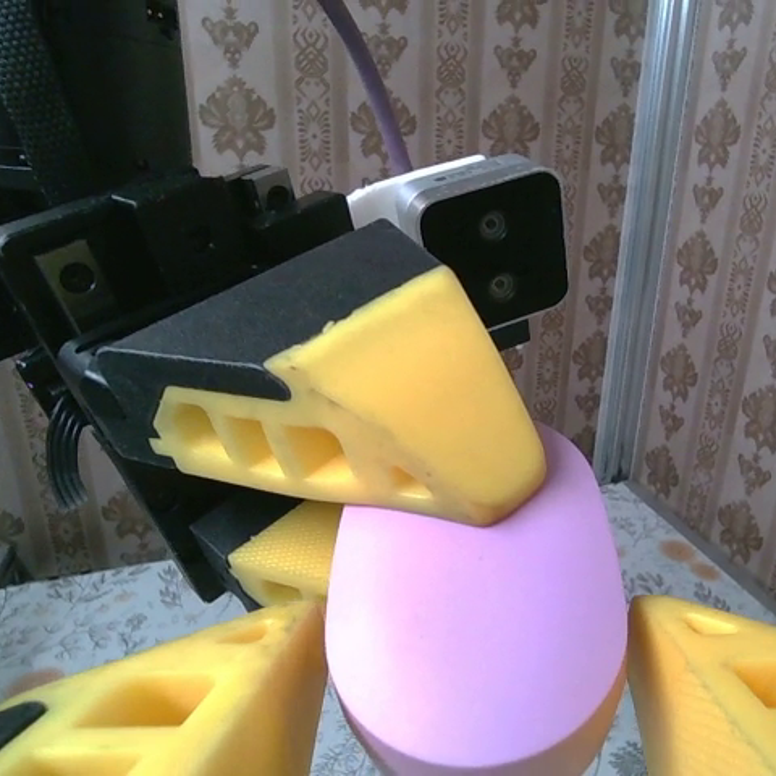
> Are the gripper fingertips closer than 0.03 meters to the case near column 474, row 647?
yes
